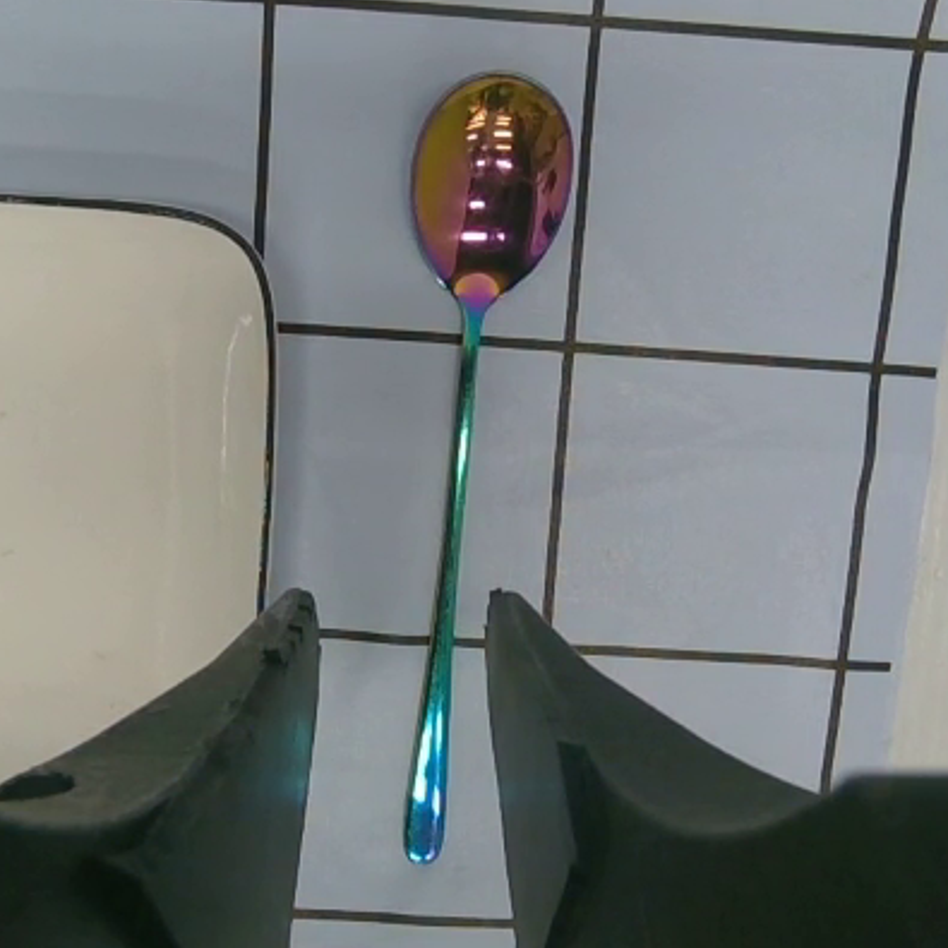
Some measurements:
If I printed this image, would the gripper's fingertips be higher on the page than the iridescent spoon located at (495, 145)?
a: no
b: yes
a
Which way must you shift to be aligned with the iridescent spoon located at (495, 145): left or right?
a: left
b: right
b
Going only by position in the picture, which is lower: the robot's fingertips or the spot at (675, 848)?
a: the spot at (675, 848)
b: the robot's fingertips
a
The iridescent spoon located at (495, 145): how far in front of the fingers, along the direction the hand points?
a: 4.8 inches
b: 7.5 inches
a
